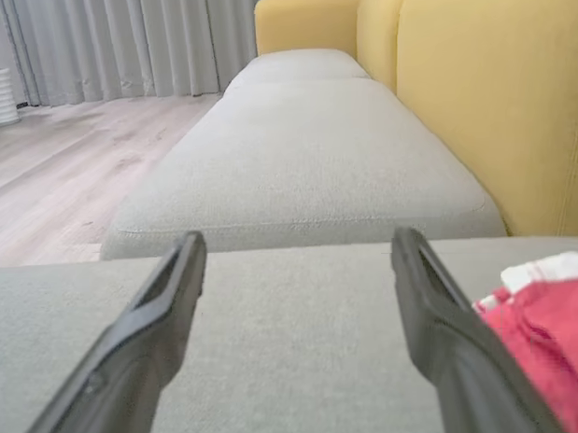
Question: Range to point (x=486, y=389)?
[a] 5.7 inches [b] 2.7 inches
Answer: [b]

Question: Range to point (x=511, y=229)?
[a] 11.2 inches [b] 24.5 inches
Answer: [b]

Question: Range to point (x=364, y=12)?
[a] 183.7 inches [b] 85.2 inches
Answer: [b]

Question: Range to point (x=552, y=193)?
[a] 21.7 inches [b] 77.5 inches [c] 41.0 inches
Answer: [a]

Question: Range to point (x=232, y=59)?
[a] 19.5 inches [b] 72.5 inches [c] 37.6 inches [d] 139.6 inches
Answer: [d]

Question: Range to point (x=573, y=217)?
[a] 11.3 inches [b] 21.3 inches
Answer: [b]

